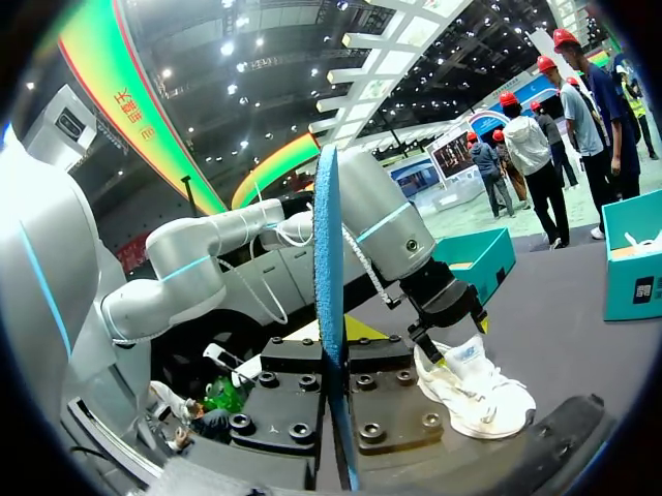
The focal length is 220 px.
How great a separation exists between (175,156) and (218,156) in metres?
1.48

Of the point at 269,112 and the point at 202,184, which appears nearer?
the point at 269,112

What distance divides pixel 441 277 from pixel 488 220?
435.9cm

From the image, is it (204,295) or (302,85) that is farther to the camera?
(302,85)

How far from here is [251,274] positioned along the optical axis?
2497mm

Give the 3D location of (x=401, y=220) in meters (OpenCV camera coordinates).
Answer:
(0.088, -0.023, 0.273)

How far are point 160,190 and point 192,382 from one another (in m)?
5.42

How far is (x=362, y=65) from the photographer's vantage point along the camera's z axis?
4952mm

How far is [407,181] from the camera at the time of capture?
23.588 feet

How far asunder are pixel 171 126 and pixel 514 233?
7.35 metres

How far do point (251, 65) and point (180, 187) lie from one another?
162.41 inches

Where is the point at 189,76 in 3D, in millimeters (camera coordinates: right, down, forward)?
(-3172, -3564, 3047)

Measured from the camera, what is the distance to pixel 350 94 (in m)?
5.98

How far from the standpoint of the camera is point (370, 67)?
16.194ft

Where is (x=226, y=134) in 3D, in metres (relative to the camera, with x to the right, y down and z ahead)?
(-3.092, -2.979, 5.267)

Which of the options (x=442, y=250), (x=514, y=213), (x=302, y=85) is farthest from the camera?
(x=302, y=85)

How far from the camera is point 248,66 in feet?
11.96

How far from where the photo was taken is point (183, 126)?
162.34 inches

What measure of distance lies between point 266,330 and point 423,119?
889.3cm

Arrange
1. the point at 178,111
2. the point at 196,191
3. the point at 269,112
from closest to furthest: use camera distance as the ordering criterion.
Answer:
the point at 178,111 < the point at 269,112 < the point at 196,191

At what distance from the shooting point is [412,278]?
0.29 m

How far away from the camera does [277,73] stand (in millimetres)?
4254
